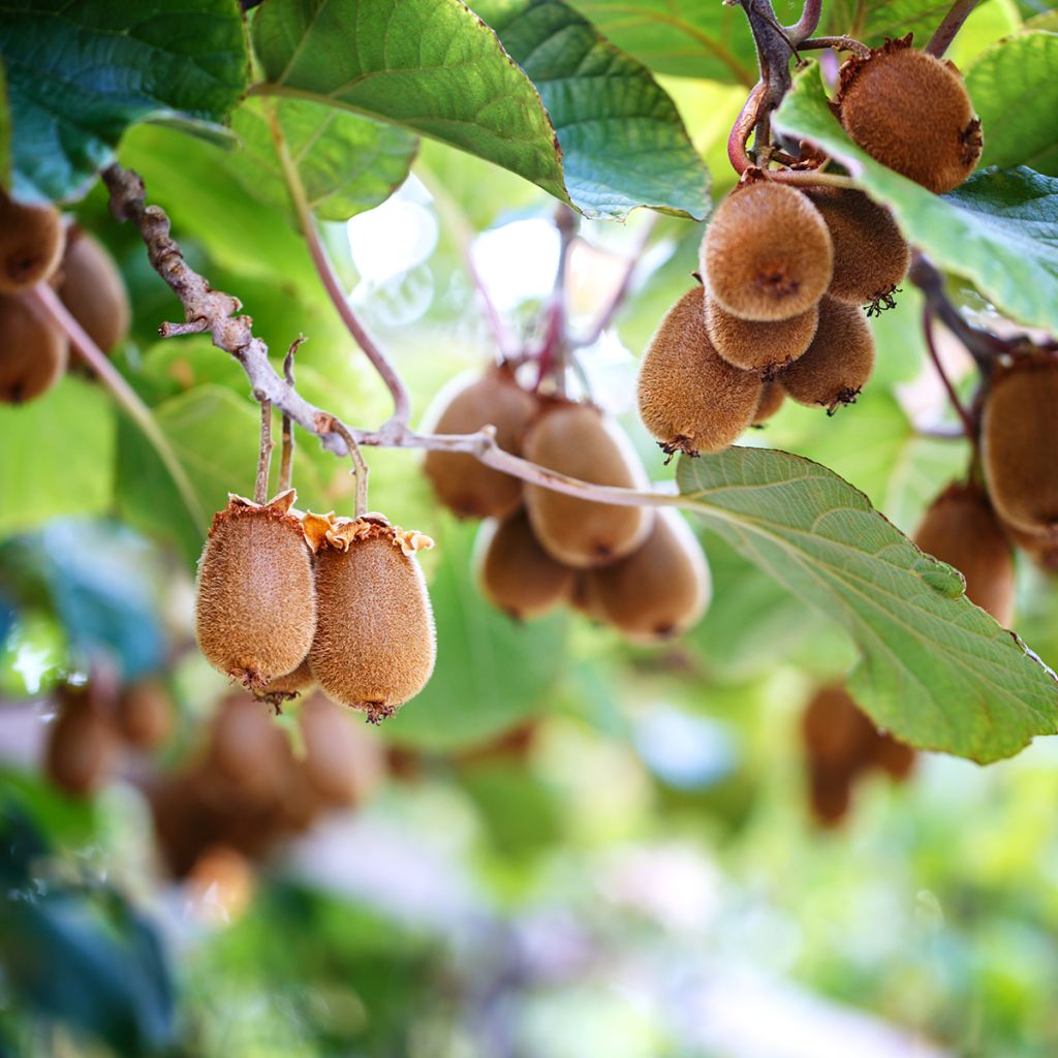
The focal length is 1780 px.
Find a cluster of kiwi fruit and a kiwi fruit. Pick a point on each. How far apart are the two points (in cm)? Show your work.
Cluster of kiwi fruit: pixel (804, 265), depth ≈ 55.0 cm
Kiwi fruit: pixel (372, 617), depth ≈ 58.7 cm
Offset in the image plane ≈ 17.5 cm
Depth offset = 58.7 − 55.0 = 3.7 cm
Straight-line distance = √(offset in the image plane² + depth offset²) = √(17.5² + 3.7²) = 17.9 cm
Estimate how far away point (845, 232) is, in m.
0.567
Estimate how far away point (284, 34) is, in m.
0.637
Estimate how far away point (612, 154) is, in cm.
65.1
